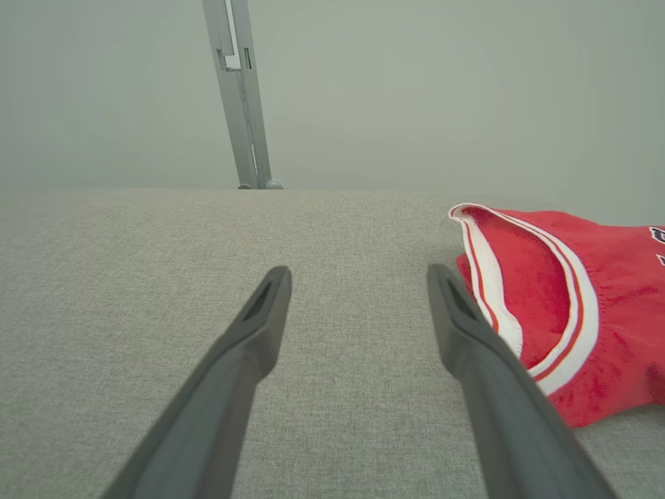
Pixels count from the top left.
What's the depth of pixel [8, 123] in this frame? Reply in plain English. 73.7 cm or so.
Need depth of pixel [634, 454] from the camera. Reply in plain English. The camera is 17.4 cm from pixel [634, 454].
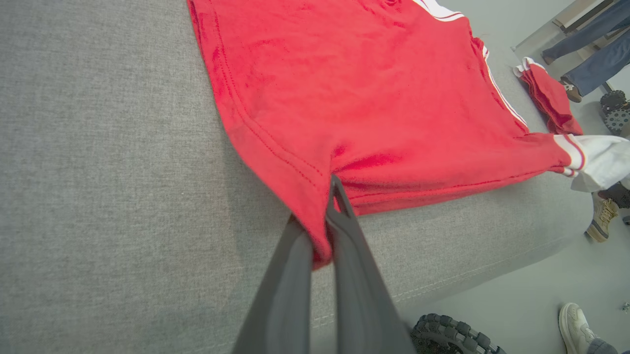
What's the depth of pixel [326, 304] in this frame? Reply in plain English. 16.7 cm or so.
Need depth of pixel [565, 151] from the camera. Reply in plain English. The camera is 25.8 cm from pixel [565, 151].
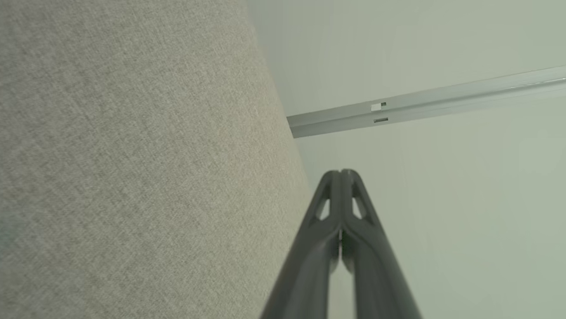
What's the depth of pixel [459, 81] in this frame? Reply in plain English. 62.9 cm or so.
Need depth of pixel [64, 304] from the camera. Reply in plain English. The camera is 14.7 cm from pixel [64, 304].
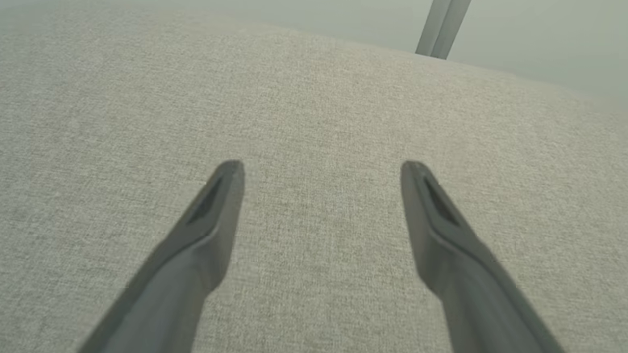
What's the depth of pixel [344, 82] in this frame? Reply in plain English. 34.5 cm or so.
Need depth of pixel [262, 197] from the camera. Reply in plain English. The camera is 22.8 cm from pixel [262, 197].
